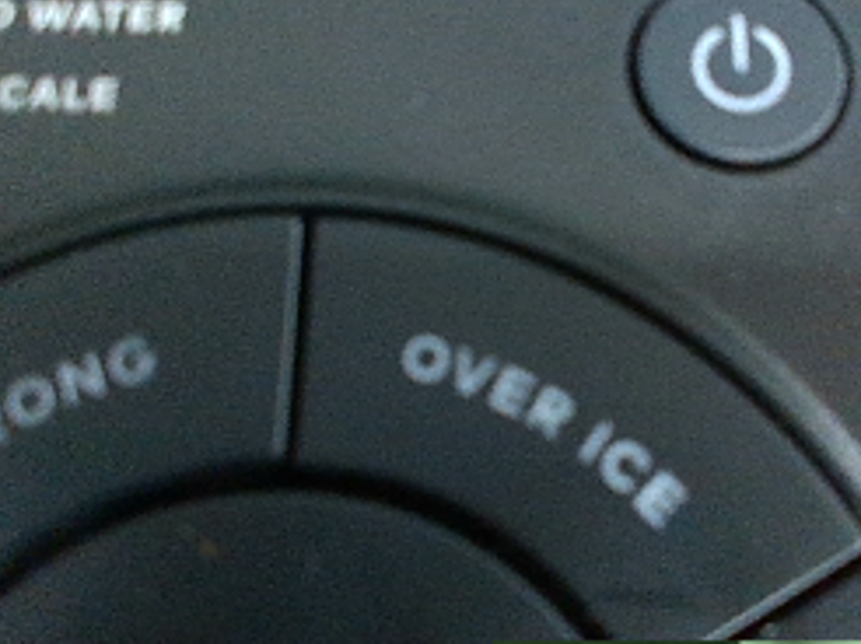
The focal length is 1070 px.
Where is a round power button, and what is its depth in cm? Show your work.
Pixel: (740, 68)
Opposite edges: (638, 70), (845, 70)
Size in pixels = 845 - 638 = 207 px
Real size ~ 1.2 cm
Distance = focal length * real size / size in pixels = 1070 * 1.2 / 207 = 6.2 cm
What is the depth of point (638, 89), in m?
0.060
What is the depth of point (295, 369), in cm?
5.4
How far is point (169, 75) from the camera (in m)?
0.060
